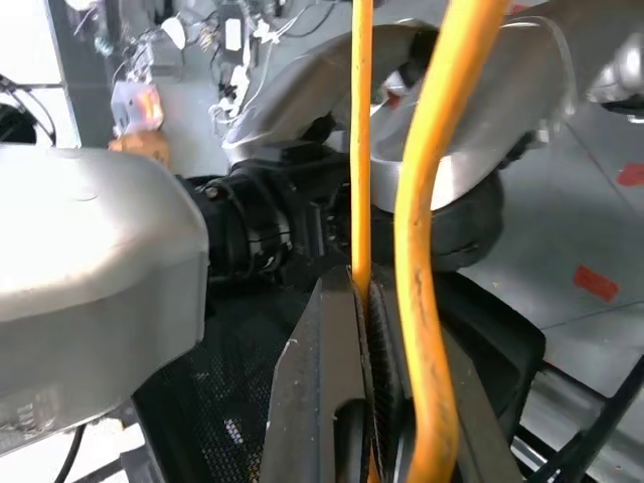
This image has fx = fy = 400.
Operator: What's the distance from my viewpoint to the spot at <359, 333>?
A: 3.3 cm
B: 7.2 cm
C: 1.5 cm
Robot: B
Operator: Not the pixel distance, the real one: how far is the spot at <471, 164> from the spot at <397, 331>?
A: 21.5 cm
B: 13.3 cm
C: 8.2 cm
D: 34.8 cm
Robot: A
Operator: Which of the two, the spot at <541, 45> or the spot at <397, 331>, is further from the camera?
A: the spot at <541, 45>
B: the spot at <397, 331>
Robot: A
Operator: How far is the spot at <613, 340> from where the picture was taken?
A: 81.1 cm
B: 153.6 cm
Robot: A
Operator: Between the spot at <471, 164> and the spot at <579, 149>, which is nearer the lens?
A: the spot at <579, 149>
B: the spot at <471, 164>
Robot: B
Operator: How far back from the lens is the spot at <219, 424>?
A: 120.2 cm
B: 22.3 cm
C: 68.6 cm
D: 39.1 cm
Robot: D
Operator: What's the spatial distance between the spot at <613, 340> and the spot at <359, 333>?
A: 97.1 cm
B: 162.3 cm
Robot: A
